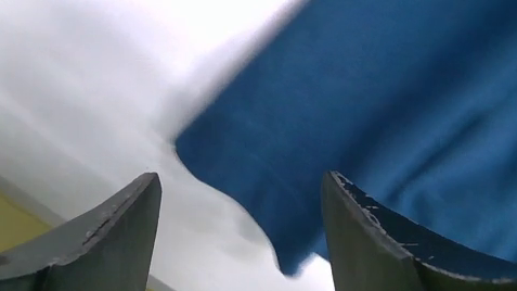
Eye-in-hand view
1. What is the lateral distance, with direction, from the gripper tips to the blue cloth located at (427, 78)? Reply in plain English.
Lining my fingers up with the blue cloth located at (427, 78) takes a sideways move of 8.2 centimeters right.
2. Approach-axis distance from fingertips to the blue cloth located at (427, 78), please. Reply in plain English.
The approach-axis offset between the TCP and the blue cloth located at (427, 78) is 4.7 centimeters.
